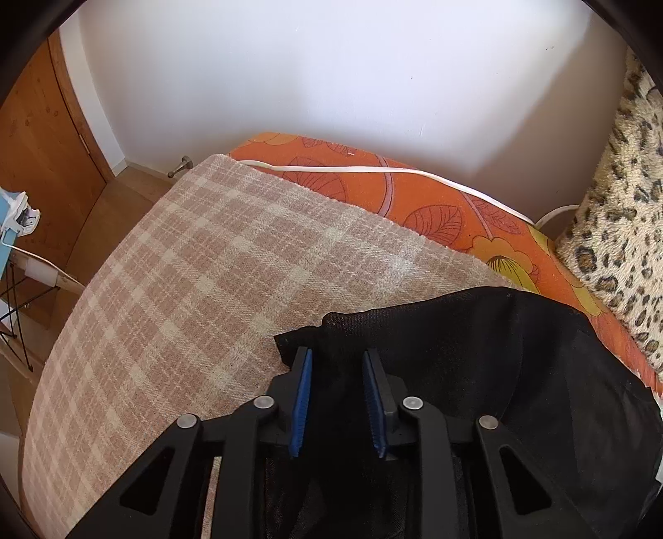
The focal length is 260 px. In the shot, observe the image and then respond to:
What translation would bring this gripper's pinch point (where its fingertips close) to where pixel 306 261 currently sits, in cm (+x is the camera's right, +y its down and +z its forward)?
(-1.7, -5.2, 2.6)

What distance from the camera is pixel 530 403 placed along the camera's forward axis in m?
0.10

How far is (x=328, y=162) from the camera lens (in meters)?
0.21

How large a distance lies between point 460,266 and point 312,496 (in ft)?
0.52

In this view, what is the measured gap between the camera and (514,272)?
155 mm

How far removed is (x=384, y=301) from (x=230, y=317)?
87mm

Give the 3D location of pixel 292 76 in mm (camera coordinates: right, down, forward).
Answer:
(-59, -301, 268)

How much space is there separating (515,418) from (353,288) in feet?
0.41

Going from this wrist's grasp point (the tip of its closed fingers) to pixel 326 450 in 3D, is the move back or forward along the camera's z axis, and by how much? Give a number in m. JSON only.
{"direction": "back", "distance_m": 0.026}

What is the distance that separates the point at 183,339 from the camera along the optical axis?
0.423ft

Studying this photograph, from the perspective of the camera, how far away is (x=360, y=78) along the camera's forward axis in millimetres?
234

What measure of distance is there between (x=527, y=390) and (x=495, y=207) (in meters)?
0.16

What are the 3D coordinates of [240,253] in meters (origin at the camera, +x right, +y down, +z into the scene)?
(-0.061, -0.023, 0.160)

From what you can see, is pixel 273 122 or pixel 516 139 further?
pixel 273 122

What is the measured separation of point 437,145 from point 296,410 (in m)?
0.31

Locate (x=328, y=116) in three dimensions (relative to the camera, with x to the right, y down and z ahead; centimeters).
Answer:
(-0.7, -24.0, 30.1)

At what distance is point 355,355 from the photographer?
12.5cm

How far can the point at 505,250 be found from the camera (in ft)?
0.54

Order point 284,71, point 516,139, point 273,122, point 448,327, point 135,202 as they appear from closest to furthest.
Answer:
point 448,327 < point 516,139 < point 284,71 < point 273,122 < point 135,202

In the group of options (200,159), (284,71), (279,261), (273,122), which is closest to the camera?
(279,261)

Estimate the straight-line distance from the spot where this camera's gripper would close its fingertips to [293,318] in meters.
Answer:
0.03

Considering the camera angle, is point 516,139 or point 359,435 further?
point 516,139

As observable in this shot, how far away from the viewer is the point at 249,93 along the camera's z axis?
32.3 cm

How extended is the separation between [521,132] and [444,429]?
293mm

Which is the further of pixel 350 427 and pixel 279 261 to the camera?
pixel 279 261

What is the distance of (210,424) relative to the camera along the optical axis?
0.226 feet

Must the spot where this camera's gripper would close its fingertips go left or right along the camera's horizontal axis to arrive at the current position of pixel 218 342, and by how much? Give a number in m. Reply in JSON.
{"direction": "left", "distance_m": 0.064}
